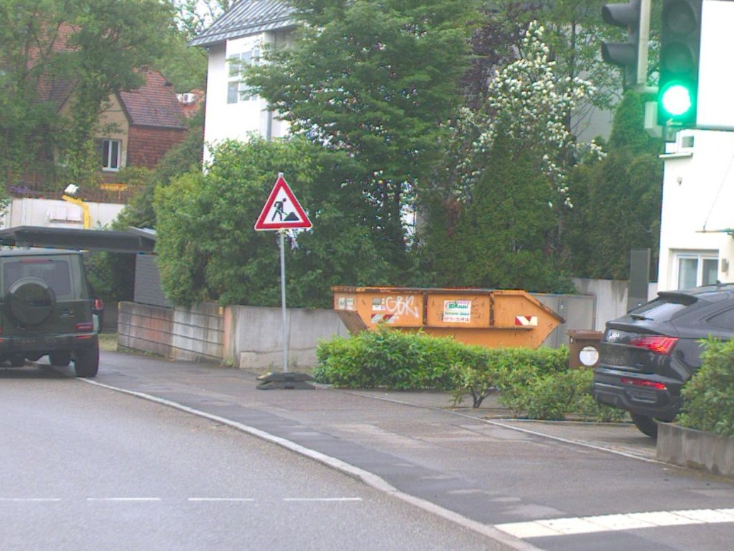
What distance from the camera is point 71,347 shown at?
3806 centimetres

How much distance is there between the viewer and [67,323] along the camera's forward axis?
37.5 m

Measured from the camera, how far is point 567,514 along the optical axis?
16.2m

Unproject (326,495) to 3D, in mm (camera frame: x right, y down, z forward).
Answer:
(-306, 1645, 18317)

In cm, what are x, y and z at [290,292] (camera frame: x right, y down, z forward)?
(-130, 28, 4138)

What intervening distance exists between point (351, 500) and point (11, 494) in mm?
2459

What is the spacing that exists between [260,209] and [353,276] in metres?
2.39

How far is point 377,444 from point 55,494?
18.7 ft

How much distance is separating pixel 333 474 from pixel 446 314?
19004 millimetres

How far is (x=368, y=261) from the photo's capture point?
41971 mm

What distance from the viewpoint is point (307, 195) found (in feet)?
111

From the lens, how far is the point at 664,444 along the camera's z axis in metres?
24.3

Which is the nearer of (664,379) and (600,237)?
(664,379)

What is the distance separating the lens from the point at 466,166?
145ft

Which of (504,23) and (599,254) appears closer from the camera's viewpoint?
(599,254)

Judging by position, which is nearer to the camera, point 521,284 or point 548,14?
point 521,284

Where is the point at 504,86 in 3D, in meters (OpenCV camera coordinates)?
(2.94, -4.01, 51.78)

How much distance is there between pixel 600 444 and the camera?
2336cm

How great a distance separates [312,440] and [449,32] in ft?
64.3

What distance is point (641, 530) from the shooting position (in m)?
15.1

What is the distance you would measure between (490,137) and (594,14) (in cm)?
642

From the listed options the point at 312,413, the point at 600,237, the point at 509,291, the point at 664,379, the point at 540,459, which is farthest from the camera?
the point at 600,237

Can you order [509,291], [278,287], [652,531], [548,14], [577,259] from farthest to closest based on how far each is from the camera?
[548,14] → [577,259] → [278,287] → [509,291] → [652,531]
